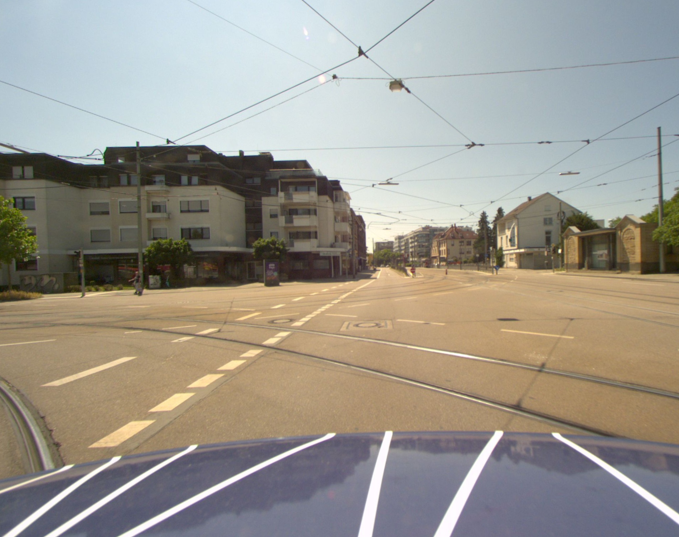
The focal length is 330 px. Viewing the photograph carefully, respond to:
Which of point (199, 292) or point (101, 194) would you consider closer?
point (199, 292)

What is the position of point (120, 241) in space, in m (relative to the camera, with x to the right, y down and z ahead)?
(-21.46, -2.66, 36.69)

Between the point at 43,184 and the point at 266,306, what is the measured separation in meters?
31.7

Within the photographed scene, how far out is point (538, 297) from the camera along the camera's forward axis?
45.8 feet

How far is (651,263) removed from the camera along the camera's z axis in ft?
79.8

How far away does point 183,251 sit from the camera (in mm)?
31093

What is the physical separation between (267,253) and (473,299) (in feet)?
82.3

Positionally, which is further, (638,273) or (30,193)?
(30,193)

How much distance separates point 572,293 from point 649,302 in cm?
402

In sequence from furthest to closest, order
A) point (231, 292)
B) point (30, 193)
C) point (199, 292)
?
point (30, 193)
point (199, 292)
point (231, 292)

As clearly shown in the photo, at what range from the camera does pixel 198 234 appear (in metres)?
41.0

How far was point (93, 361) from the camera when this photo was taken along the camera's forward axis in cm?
706

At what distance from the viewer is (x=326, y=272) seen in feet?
137

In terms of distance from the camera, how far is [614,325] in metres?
7.48

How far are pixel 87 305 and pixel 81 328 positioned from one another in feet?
29.1

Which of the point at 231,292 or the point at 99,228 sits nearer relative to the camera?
the point at 231,292

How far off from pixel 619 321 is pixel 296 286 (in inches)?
935

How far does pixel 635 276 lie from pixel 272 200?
38453 mm

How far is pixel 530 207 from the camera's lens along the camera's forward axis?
55.8 meters

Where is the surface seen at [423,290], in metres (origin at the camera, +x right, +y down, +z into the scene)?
(5.47, 1.39, 20.17)

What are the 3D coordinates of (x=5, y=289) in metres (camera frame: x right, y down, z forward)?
(-26.67, 1.75, 31.27)

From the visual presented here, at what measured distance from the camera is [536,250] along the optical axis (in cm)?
4838

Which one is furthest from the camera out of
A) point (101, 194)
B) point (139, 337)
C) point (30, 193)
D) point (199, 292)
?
point (101, 194)
